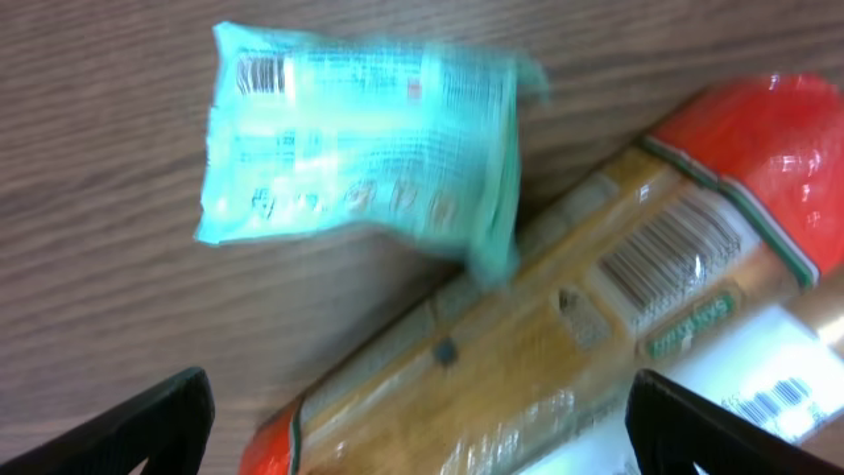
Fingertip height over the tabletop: 9.8 cm
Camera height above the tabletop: 18.1 cm
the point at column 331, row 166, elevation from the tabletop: 2.5 cm
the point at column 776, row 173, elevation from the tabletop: 5.4 cm
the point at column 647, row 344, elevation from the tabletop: 6.4 cm
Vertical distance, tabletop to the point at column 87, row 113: 0.0 cm
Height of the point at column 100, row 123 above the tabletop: 0.0 cm
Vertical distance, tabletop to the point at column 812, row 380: 4.8 cm
